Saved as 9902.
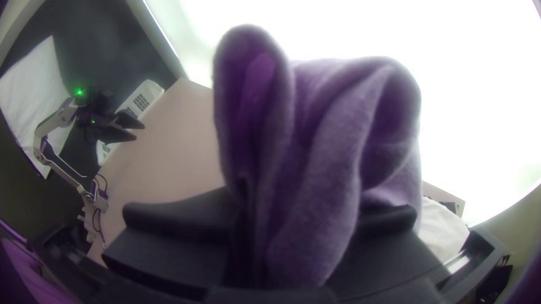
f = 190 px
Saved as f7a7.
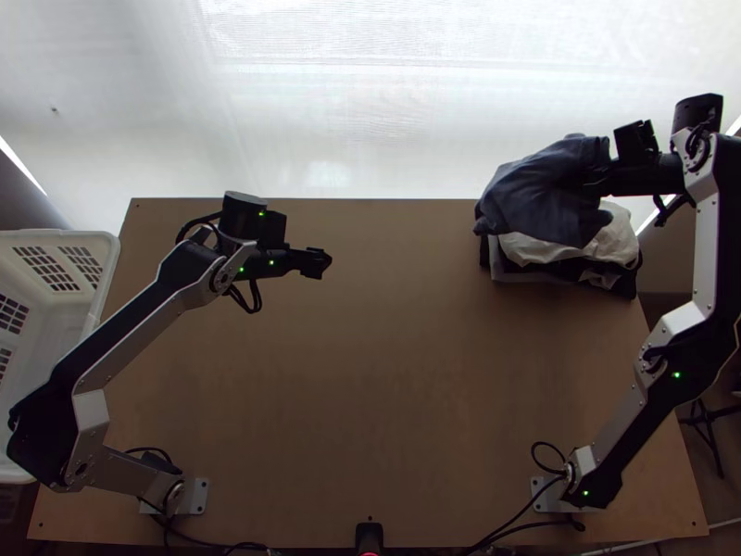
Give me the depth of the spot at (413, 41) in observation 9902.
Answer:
10.0 inches
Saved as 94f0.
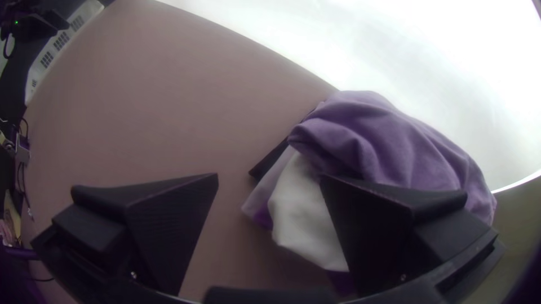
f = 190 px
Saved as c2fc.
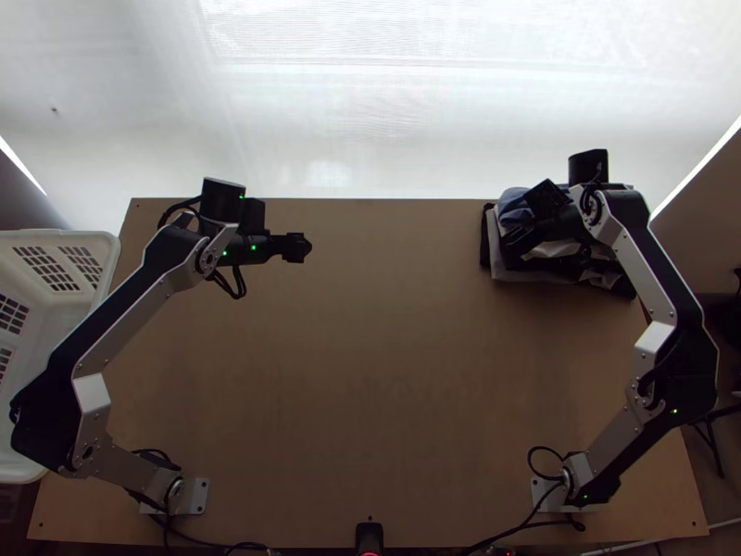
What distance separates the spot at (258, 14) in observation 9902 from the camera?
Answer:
18.0 inches
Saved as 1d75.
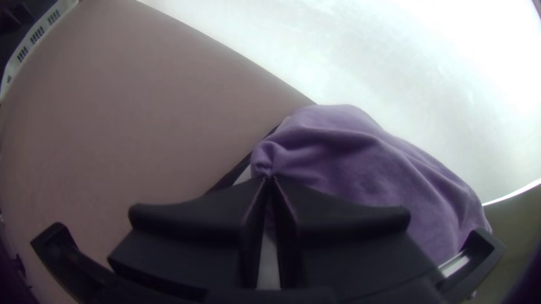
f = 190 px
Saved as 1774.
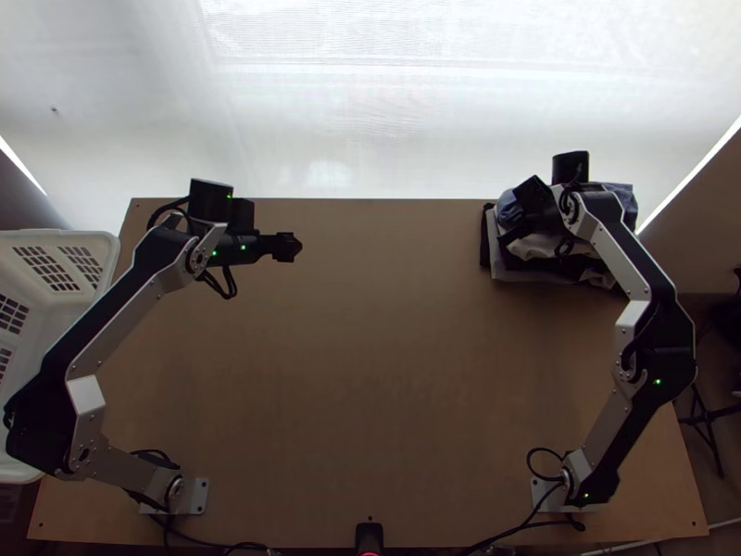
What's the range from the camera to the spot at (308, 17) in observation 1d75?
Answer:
11.8 inches
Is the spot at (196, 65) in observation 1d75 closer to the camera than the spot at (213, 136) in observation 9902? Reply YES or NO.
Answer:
YES
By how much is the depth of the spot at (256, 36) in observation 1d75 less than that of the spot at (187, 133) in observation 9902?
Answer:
10.6 inches
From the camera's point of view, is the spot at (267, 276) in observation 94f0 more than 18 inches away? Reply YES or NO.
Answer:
NO
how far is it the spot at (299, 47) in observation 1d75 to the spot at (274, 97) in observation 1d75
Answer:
5.9 inches
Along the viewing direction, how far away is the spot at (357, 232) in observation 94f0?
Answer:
2.8 inches
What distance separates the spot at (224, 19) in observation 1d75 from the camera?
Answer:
13.5 inches
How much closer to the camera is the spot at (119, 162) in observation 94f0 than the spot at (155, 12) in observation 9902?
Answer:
23.5 inches
